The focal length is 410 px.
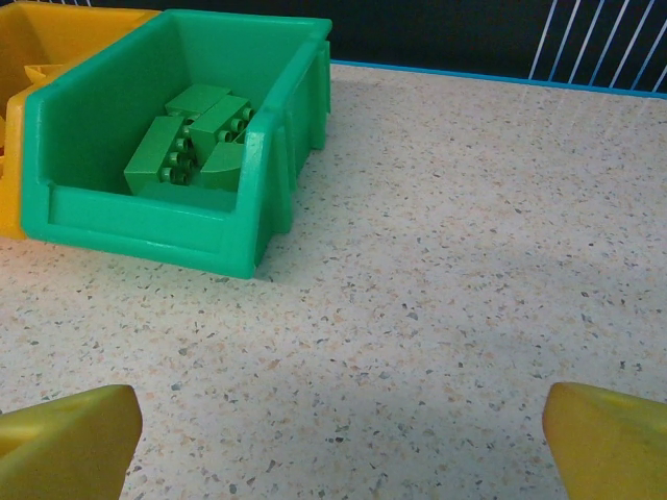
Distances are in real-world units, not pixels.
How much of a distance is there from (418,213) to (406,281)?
0.056m

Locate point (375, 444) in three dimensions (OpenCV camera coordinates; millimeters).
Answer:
(16, 75, 161)

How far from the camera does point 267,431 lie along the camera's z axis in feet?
0.540

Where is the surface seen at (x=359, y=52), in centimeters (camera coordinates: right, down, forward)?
(2.6, -21.5, 43.3)

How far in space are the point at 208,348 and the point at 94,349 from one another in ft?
0.180

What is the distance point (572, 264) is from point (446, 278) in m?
0.072

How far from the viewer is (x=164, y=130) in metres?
0.254

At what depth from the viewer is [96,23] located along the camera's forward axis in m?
0.290

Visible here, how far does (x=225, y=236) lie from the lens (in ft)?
0.602

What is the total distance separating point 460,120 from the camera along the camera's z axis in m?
0.329

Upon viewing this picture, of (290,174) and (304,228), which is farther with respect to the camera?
(304,228)

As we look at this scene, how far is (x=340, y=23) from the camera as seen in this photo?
41.5cm

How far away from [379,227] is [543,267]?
0.093 metres

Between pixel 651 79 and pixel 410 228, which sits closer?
pixel 410 228

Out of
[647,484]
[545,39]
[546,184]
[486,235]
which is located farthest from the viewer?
[545,39]

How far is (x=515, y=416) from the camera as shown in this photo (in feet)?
0.548

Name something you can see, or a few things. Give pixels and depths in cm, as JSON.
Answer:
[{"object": "green bin", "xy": [156, 224], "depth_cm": 19.1}]

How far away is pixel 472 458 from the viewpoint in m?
0.156
